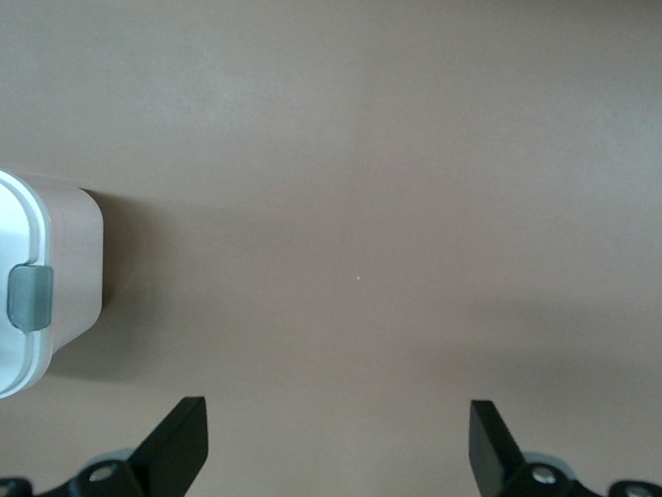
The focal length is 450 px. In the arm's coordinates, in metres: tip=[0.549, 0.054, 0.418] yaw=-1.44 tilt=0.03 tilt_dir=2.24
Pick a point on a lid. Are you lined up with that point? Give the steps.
Lid: at (27, 275)
Going straight down, the gripper lands at: (370, 252)
Error right in the picture ≈ -0.326 m
Error up in the picture ≈ 0.003 m
Picture right, in the arm's axes = (cos(yaw), sin(yaw)) = (cos(-1.44), sin(-1.44)) = (0.130, -0.991)
Picture up, in the arm's axes = (-sin(yaw), cos(yaw)) = (0.991, 0.130)
Move = error right * picture right + error up * picture up = -0.326 * (0.130, -0.991) + 0.003 * (0.991, 0.130) = (-0.039, 0.323) m
Goal = tip + move = (0.549, 0.054) + (-0.039, 0.323) = (0.510, 0.377) m
Distance to move = sqrt((-0.039)^2 + 0.323^2) = 0.325 m
Lined up (within 0.02 m)? 0.325 >= 0.02, so no
